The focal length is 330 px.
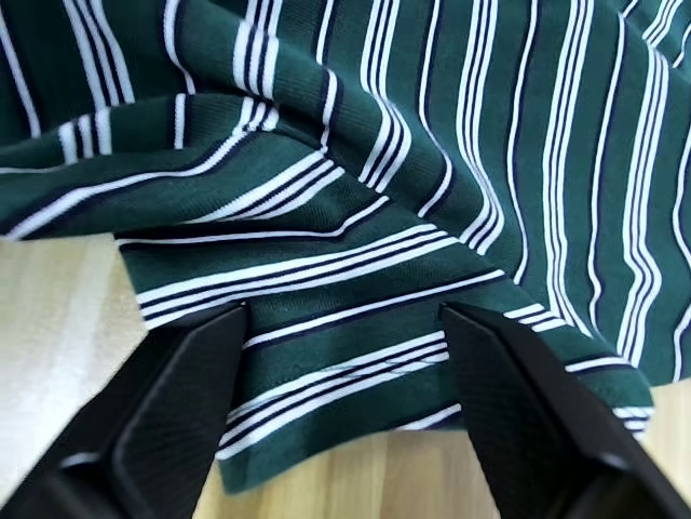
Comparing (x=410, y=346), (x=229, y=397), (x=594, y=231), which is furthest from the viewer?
(x=594, y=231)

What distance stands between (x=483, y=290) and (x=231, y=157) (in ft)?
0.306

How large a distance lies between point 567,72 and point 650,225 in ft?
0.261

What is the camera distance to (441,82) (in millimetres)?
126

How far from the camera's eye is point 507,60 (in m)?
0.133

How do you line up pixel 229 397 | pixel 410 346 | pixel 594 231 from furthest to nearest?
1. pixel 594 231
2. pixel 410 346
3. pixel 229 397

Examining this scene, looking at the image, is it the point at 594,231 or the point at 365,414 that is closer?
the point at 365,414

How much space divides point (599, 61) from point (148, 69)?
0.585 feet

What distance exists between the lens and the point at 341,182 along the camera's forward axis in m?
0.106

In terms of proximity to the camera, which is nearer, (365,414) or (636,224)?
(365,414)

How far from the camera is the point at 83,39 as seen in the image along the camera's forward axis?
0.086 meters

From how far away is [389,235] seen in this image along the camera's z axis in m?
0.112

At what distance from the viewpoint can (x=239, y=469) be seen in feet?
0.314

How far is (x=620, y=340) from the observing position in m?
0.140

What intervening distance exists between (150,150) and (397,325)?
91mm

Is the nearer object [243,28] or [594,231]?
[243,28]

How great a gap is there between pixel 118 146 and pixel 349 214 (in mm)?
67

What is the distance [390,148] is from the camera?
107 mm

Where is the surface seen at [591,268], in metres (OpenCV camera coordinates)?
(0.108, -0.005, 0.144)

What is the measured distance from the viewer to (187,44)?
9.1 centimetres

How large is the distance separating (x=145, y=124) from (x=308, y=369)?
0.274 ft

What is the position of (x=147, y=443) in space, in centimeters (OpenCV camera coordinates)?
(-3.4, 2.8, 5.6)

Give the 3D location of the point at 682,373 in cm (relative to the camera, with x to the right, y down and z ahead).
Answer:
(14.7, 4.1, 14.0)
